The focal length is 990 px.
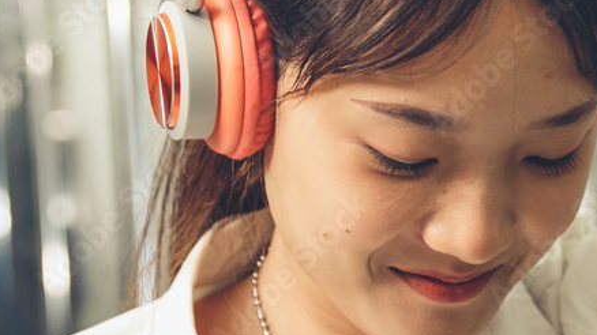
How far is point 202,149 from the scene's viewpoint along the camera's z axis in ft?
3.39

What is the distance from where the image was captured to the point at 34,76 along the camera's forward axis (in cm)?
334

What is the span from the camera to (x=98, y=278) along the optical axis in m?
3.33

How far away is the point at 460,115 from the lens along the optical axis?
738mm

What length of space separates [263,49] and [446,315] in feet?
0.89

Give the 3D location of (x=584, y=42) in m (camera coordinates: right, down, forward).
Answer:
(0.22, -0.10, 0.76)

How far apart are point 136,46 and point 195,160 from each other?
167 cm

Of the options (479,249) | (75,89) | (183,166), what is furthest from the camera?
(75,89)

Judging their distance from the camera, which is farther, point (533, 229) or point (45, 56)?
point (45, 56)

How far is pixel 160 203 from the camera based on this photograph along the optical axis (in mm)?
1098

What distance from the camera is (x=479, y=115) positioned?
2.41ft

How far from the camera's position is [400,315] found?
813 mm

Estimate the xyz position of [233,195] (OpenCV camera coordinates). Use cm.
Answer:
(-7, 3, 106)

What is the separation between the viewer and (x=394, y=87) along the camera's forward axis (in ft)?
2.48

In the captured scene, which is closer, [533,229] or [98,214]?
[533,229]

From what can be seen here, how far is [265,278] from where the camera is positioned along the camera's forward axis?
3.41ft

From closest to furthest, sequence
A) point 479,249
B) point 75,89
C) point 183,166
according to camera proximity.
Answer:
point 479,249 < point 183,166 < point 75,89

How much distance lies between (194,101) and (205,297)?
0.32 metres

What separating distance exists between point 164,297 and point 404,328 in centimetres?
30

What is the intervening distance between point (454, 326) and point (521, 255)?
82mm

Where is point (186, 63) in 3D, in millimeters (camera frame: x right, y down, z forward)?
(-90, -84, 822)

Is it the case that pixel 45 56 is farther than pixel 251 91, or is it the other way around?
pixel 45 56

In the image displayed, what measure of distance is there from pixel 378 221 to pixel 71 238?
2.69 meters
